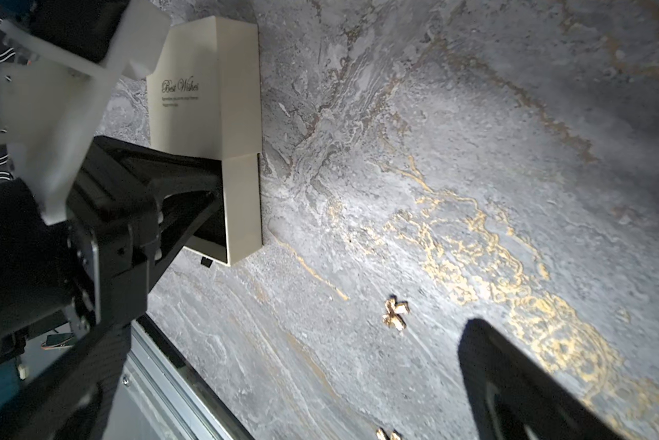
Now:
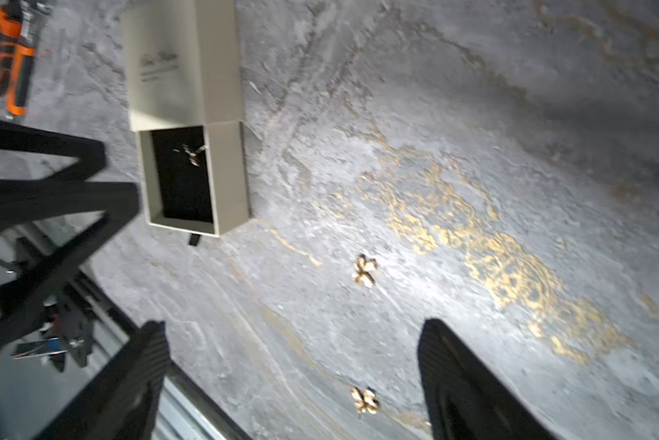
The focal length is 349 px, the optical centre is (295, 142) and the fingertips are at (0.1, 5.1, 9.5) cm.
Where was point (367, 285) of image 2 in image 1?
[397, 327]
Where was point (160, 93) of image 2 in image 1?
[179, 120]
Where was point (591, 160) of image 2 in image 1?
out of view
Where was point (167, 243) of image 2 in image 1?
[190, 257]
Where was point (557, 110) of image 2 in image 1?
[629, 169]
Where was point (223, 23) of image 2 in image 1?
[245, 52]
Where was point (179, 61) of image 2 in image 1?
[198, 92]
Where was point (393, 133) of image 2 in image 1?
[433, 173]
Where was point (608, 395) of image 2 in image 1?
out of view
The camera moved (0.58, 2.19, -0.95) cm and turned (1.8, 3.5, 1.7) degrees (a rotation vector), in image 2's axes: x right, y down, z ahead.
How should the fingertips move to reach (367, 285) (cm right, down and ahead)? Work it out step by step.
Match in image 1: (397, 327)
Lens distortion: small
With the camera's turn undone = (397, 327) rotated by (-1.8, -3.5, -1.7) degrees = (381, 335)
Parallax in y = 335 - 285 = 50 px
Pixels from centre = 335 - 142 = 193 px
Depth = (focal length * move down - pixels from centre * move ahead) / parallax = (349 * 2.19 - 193 * (-0.95)) / 50 = (764.31 - (-183.35)) / 50 = 947.66 / 50 = 19.0 cm
Right of the camera ~ 3.9 cm
Down from the camera ~ 7.2 cm
Offset = (right, down, depth) - fingertips = (3.9, 7.2, 19.0) - (0.1, 5.1, 9.5) = (3.8, 2.1, 9.5) cm
Is that point where the fingertips would close? no
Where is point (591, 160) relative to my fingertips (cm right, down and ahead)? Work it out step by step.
Match in image 1: out of view, so can't triangulate
Estimated depth ~ 13.8 cm
Right of the camera = (x - centre x) * depth / focal length = (591 - 295) * 13.8 / 349 = 11.7 cm
Down from the camera = (y - centre y) * depth / focal length = (160 - 142) * 13.8 / 349 = 0.7 cm
Offset = (right, down, depth) - fingertips = (11.7, 0.7, 13.8) - (0.1, 5.1, 9.5) = (11.6, -4.4, 4.3) cm
Is that point where the fingertips would close? no
